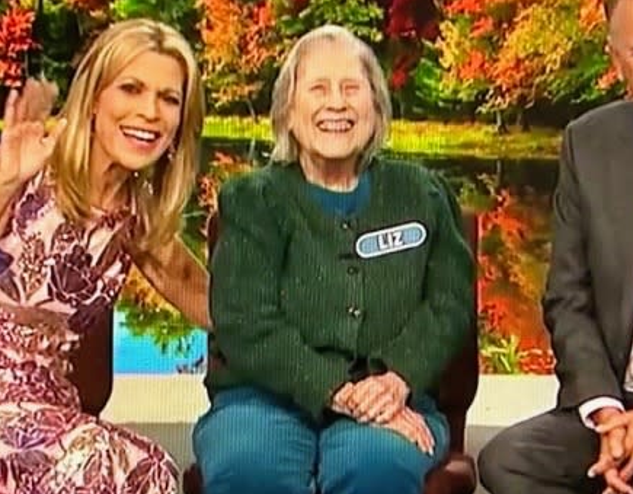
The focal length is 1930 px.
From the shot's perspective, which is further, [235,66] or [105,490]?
[235,66]

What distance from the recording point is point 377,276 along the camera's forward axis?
349 cm

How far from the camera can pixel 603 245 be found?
3433mm

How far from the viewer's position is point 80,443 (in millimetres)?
3229

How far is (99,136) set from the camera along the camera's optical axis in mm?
3432

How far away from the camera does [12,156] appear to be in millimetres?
3274

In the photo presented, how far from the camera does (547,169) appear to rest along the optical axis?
6.76 m

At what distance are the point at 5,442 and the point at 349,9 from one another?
3734 mm

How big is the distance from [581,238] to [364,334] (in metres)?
0.43

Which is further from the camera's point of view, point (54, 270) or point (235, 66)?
point (235, 66)

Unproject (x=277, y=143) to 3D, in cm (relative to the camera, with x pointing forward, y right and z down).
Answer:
(361, -7, -19)

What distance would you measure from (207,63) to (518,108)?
109cm

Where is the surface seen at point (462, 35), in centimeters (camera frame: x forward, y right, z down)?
(669, 50, -73)

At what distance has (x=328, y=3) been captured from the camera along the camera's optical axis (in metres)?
6.74

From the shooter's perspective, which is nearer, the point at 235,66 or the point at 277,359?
the point at 277,359

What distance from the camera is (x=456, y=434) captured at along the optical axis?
373cm

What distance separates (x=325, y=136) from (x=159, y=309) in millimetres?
3319

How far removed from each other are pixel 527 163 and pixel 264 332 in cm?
347

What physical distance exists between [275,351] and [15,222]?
509 mm

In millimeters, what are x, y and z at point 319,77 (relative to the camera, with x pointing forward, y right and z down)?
(3503, 5, -305)

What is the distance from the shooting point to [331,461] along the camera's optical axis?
3283mm
